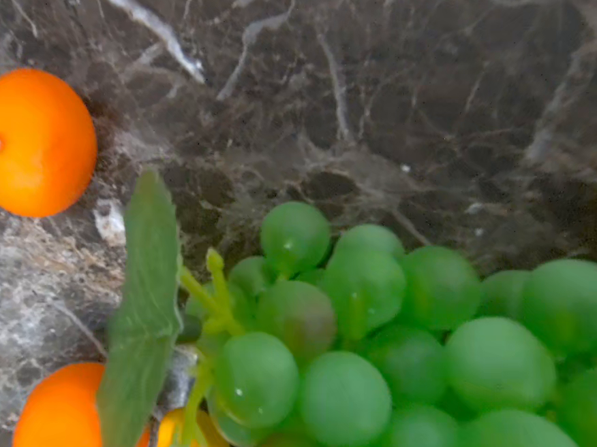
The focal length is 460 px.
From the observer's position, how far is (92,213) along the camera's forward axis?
151 millimetres

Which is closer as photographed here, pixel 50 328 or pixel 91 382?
pixel 91 382

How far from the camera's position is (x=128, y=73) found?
0.488ft

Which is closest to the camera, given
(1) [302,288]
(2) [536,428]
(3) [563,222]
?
(2) [536,428]

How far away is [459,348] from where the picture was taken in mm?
103

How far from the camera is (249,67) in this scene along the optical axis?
14.7cm

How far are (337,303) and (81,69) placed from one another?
115 millimetres

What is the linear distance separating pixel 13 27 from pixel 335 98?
120mm

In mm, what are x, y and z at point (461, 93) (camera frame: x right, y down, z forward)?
(43, -34, 146)

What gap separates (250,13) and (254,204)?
5.7 cm

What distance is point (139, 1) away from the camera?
0.148 meters

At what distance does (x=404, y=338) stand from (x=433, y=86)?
71 mm

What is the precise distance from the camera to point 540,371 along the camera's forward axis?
0.325 ft

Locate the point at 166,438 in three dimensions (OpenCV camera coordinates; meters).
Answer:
(-0.039, 0.060, 0.132)

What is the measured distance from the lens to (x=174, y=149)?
0.149m

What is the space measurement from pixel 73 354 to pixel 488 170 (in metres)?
0.144

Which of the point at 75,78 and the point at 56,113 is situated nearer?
the point at 56,113

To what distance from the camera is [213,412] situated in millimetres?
103

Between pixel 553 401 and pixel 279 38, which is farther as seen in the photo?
pixel 279 38

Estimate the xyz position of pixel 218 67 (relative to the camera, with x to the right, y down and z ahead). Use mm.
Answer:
(-27, -48, 148)

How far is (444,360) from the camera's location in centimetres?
10.7

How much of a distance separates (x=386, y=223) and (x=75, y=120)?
0.324 feet

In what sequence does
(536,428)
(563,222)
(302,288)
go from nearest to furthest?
1. (536,428)
2. (302,288)
3. (563,222)
